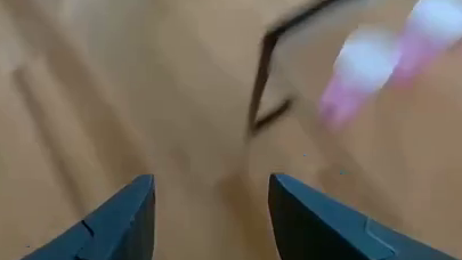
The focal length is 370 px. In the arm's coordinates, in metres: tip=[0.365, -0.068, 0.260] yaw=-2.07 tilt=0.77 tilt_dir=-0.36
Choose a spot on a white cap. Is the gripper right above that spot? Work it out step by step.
White cap: at (366, 61)
Where the gripper would land: (231, 252)
Gap right in the picture ≈ 0.071 m
Gap up in the picture ≈ 0.073 m
Picture right, in the arm's axes = (cos(yaw), sin(yaw)) = (cos(-2.07), sin(-2.07)) = (-0.479, -0.878)
Picture up, in the arm's axes = (-sin(yaw), cos(yaw)) = (0.878, -0.479)
Move = gap right * picture right + gap up * picture up = 0.071 * (-0.479, -0.878) + 0.073 * (0.878, -0.479) = (0.030, -0.097) m
Goal = tip + move = (0.365, -0.068) + (0.030, -0.097) = (0.395, -0.165) m
Length of the move = sqrt(0.030^2 + (-0.097)^2) = 0.102 m
Lined up (within 0.02 m)? 0.102 >= 0.02, so no
